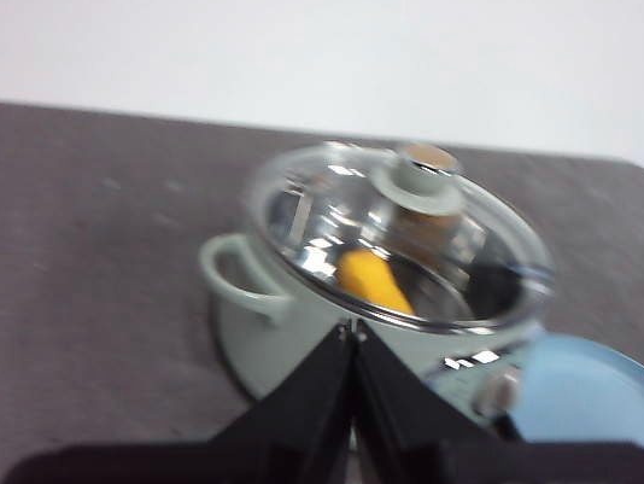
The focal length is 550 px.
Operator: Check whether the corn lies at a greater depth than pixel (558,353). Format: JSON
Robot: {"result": false}
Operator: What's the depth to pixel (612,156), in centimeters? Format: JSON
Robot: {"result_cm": 108.7}
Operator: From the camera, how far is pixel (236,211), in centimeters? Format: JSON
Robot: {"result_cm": 61.6}
